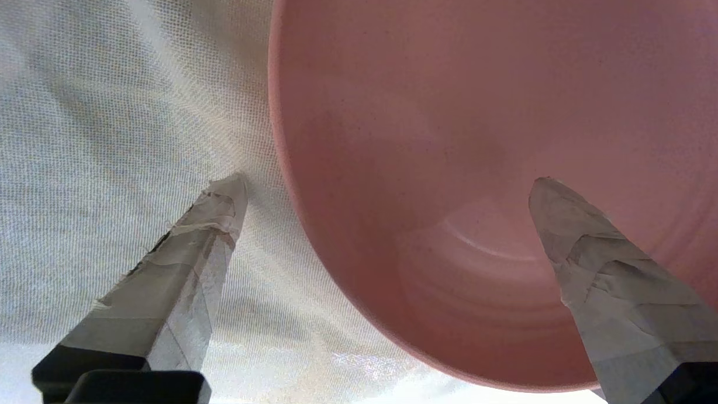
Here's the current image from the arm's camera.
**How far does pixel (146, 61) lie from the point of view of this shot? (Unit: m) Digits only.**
0.126

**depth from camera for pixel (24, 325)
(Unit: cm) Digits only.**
14.5

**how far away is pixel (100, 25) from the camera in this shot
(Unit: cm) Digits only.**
12.2

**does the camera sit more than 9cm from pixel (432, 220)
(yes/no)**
Yes

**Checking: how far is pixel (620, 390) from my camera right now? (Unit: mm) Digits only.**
79

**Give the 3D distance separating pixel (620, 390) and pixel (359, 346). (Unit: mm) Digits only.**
126

